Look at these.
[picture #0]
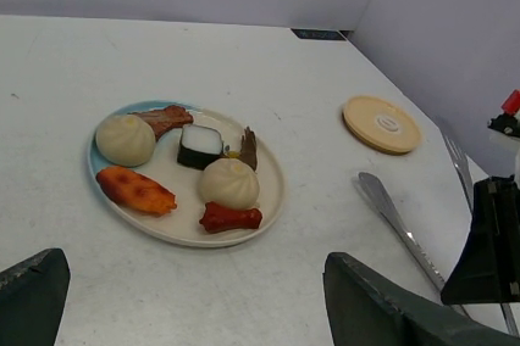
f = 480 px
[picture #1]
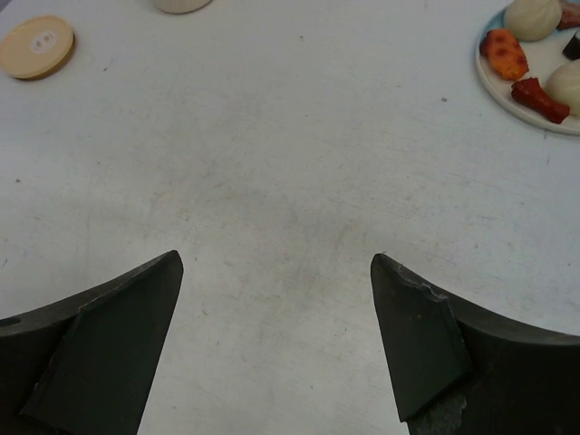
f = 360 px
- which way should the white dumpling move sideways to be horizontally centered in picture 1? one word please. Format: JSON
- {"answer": "left"}
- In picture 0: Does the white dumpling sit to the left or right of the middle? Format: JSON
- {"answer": "left"}
